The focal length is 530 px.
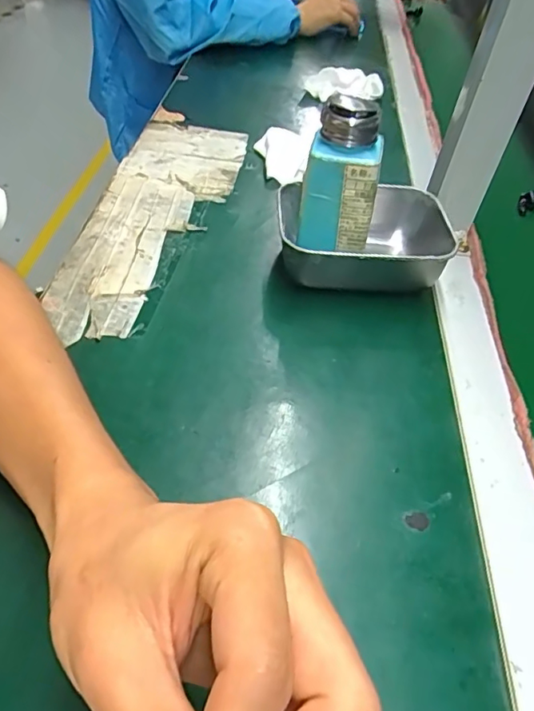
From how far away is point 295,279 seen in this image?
0.411 metres

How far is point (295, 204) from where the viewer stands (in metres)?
0.448

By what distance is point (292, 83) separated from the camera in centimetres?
73.2

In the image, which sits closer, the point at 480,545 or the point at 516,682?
the point at 516,682

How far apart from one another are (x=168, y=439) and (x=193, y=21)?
26.68 inches

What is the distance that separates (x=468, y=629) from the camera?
25.4 centimetres

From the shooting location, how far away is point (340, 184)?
14.48 inches

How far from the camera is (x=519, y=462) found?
0.324 m

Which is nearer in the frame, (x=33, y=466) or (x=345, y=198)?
(x=33, y=466)

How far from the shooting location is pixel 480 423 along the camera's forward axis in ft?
1.130

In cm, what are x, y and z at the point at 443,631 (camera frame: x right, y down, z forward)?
(8.4, 13.1, 25.2)

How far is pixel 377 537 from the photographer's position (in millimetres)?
281

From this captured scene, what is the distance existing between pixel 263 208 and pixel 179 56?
1.404 feet

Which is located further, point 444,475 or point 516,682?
point 444,475

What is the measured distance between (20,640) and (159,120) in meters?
0.559

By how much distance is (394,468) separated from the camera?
312 mm

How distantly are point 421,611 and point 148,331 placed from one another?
244mm

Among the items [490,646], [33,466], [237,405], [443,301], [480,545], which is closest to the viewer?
[33,466]

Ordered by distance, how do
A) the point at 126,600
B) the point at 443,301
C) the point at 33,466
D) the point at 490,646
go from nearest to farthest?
1. the point at 126,600
2. the point at 33,466
3. the point at 490,646
4. the point at 443,301

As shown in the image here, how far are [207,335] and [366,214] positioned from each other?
144 millimetres

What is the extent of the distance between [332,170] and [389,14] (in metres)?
0.930

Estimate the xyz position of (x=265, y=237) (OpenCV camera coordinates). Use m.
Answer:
(-0.002, -0.105, 0.470)

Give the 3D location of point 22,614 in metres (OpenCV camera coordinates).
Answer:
(-0.111, 0.117, 0.239)
